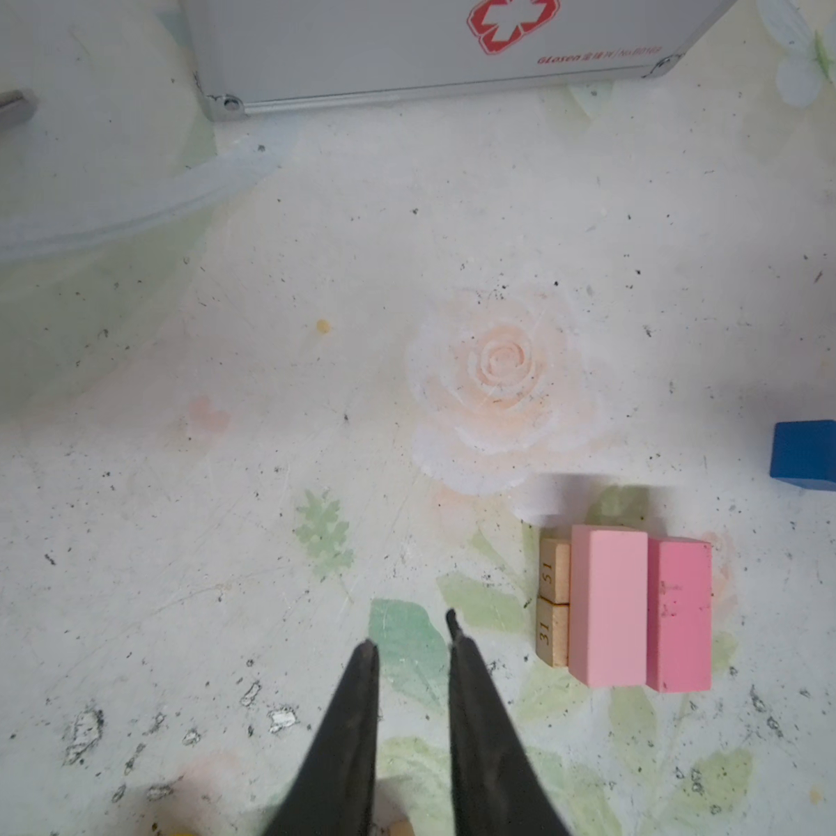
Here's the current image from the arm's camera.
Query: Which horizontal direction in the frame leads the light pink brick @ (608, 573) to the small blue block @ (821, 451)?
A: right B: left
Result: A
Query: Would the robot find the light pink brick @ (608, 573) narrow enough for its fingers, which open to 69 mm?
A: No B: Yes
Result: B
